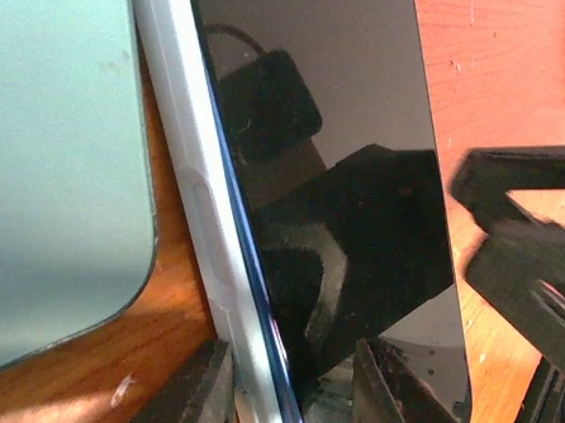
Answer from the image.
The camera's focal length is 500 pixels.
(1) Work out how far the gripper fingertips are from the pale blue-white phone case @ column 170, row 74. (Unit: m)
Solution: 0.059 m.
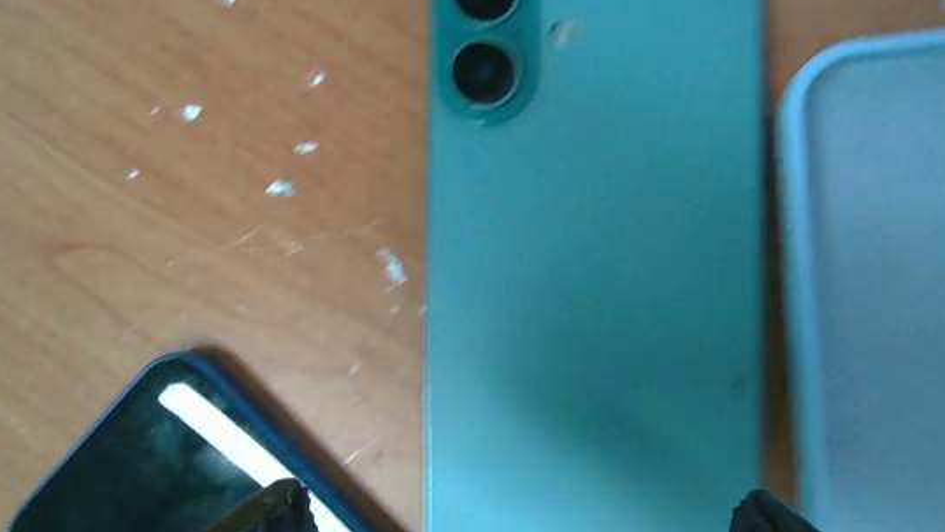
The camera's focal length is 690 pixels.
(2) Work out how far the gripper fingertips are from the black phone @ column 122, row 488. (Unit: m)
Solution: 0.115 m.
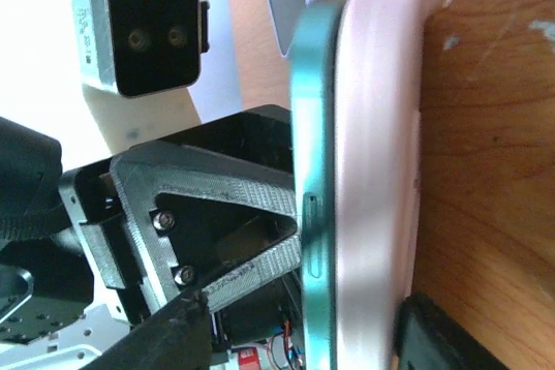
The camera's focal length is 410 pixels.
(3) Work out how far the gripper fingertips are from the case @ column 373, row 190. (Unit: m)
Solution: 0.039 m.
